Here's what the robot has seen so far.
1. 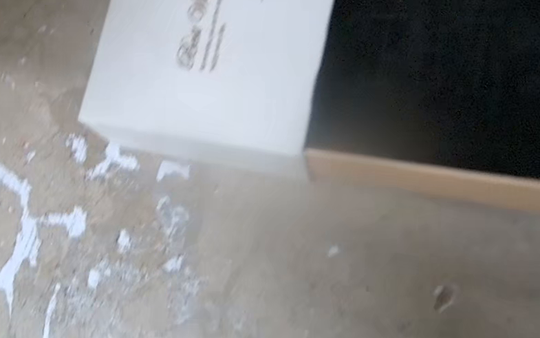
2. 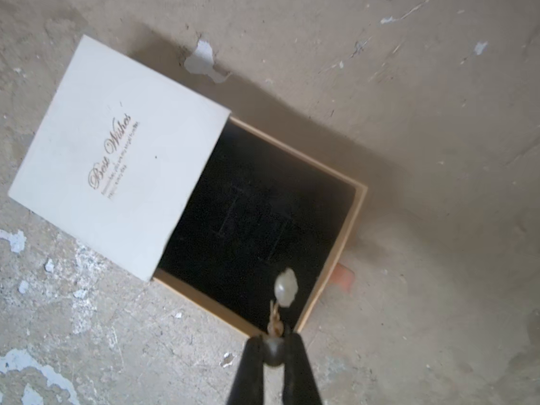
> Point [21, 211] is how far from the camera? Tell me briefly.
It's roughly 21.0 centimetres from the lens.
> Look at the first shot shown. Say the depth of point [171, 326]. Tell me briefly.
Estimated at 18.9 centimetres.
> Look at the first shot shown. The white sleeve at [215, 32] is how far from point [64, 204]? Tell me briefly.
10.6 centimetres or so.
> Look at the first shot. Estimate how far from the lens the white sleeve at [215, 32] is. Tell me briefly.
About 17.8 centimetres.
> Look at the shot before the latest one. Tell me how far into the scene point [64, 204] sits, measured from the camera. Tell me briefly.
Looks like 20.9 centimetres.
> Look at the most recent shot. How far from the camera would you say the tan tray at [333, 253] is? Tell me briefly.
16.5 centimetres or so.
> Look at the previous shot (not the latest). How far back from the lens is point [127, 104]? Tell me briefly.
About 17.6 centimetres from the camera.
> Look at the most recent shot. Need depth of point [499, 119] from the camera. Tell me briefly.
It's about 18.0 centimetres away.
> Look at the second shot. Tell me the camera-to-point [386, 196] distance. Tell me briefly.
Looks like 18.6 centimetres.
